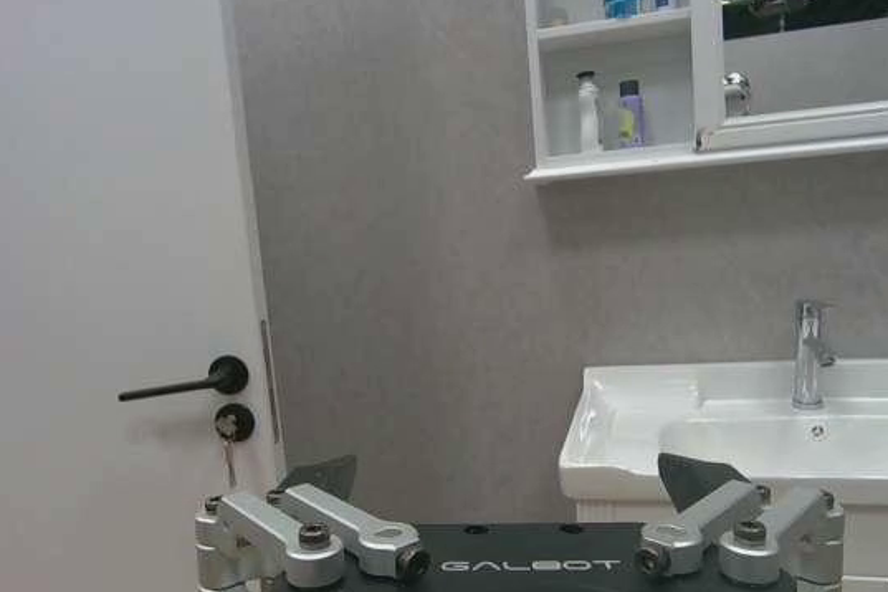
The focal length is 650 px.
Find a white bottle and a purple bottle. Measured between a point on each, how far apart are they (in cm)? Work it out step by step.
White bottle: at (589, 93), depth ≈ 115.7 cm
Purple bottle: at (632, 109), depth ≈ 113.5 cm
Gap in the image plane ≈ 8.0 cm
Depth gap = 115.7 - 113.5 = 2.2 cm
Straight-line distance = √(gap in the image plane² + depth gap²) = √(8.0² + 2.2²) = 8.3 cm
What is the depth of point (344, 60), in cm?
133.7
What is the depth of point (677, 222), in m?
1.215
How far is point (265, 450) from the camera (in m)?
0.853
